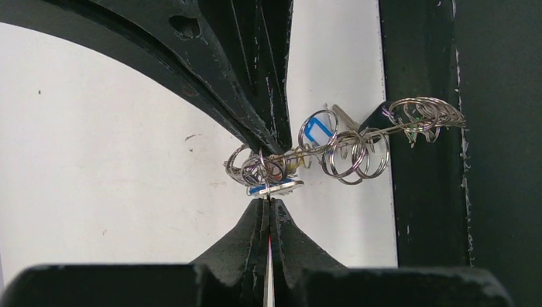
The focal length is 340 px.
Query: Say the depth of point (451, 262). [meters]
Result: around 0.298 m
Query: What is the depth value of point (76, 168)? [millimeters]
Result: around 512 mm
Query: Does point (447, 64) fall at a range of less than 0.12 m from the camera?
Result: no
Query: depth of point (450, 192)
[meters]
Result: around 0.296 m
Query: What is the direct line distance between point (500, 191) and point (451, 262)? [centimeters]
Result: around 7.6 cm
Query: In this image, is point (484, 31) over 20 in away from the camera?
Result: no
